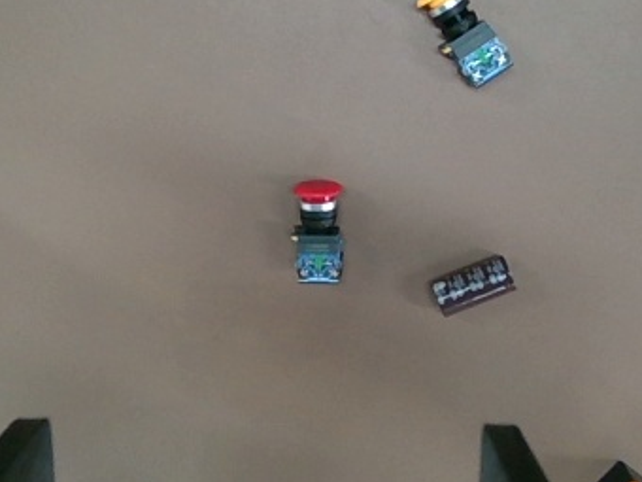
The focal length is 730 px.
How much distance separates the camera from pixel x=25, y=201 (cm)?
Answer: Roughly 61.2 cm from the viewpoint.
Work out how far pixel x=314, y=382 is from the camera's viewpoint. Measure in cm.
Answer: Pixel x=314, y=382 sits about 63.4 cm away.
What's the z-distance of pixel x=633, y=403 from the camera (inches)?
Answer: Pixel x=633, y=403 sits about 24.4 in away.
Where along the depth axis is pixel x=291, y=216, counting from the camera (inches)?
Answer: The camera is 23.6 in from pixel x=291, y=216.
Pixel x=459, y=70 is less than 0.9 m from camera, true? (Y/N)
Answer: Y.
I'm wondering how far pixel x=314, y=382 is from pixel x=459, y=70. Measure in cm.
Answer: Looks like 28.6 cm.
